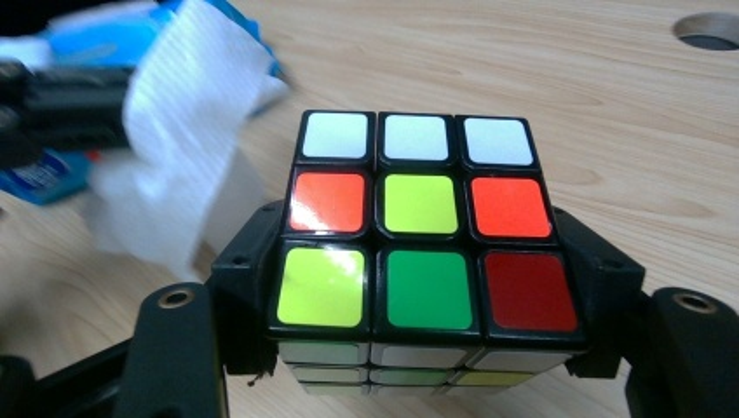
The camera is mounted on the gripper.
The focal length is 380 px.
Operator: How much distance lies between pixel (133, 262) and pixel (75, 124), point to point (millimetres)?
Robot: 114 millimetres
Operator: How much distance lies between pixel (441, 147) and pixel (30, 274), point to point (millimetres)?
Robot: 286 millimetres
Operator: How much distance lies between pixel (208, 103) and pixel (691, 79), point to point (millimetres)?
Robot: 280 millimetres
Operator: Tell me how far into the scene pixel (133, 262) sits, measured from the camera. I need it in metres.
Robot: 0.23 metres
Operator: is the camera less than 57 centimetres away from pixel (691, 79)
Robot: yes
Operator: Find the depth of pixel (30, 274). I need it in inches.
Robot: 9 inches
